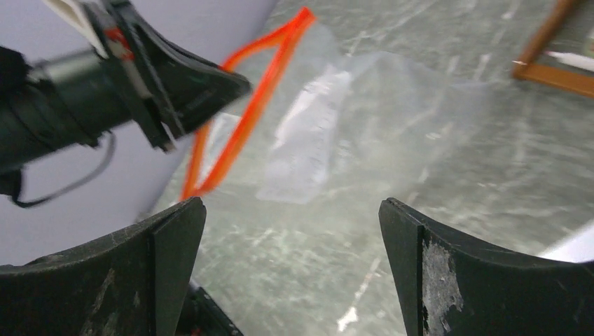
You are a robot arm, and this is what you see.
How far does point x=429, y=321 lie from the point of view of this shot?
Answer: 0.092 m
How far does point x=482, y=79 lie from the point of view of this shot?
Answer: 0.423 m
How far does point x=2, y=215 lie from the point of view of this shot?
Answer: 0.514 m
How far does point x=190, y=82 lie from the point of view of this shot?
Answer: 0.236 m
